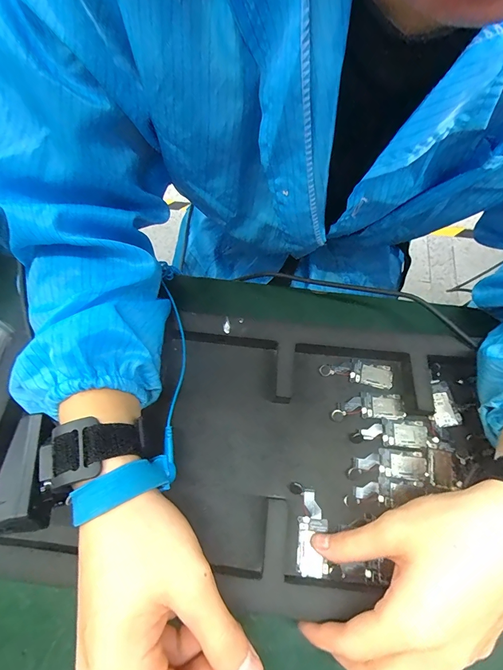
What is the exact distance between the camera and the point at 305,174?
0.768 feet

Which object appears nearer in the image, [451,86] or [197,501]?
[451,86]

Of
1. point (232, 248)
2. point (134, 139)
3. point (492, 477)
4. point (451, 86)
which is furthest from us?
point (232, 248)

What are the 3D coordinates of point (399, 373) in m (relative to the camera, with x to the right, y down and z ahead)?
(0.137, 0.036, 0.308)

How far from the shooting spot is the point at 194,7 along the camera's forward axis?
0.175 metres

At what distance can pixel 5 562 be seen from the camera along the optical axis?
229 mm

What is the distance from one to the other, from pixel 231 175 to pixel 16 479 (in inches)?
10.08

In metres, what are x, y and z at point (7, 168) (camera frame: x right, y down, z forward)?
(-0.166, -0.114, 0.227)

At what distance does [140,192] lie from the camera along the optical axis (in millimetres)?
278

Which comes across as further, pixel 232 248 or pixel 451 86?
pixel 232 248

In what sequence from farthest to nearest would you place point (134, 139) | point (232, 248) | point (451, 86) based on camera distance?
point (232, 248)
point (134, 139)
point (451, 86)

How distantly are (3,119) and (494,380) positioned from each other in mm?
395

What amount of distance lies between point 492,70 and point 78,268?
28.0 centimetres

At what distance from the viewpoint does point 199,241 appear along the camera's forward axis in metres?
0.478

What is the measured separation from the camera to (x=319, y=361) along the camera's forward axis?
1.028ft

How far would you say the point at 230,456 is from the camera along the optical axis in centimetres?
28.1

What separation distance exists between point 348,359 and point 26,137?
0.978 ft

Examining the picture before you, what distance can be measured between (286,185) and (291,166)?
0.056 ft

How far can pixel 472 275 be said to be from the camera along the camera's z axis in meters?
1.176

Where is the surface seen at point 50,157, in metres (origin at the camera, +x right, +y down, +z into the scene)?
(-0.134, -0.118, 0.222)

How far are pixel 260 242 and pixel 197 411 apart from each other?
0.573 ft

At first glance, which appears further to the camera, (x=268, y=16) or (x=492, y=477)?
(x=492, y=477)

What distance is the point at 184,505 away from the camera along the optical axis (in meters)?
0.264
